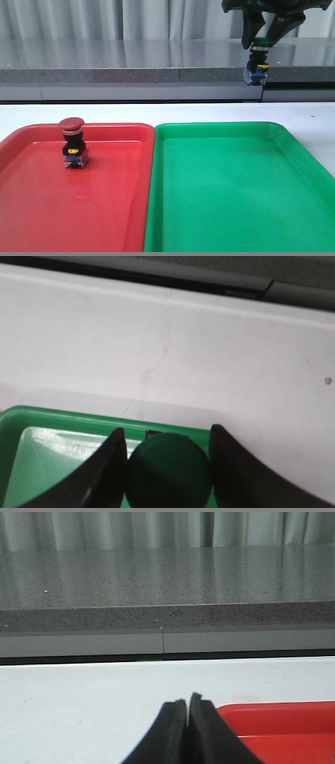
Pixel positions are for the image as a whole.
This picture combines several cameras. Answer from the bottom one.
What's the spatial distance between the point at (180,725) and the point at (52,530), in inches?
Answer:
41.8
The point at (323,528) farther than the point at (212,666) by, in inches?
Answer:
17.7
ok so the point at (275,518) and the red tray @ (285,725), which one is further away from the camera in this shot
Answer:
point at (275,518)
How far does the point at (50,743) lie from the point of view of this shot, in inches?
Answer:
17.2
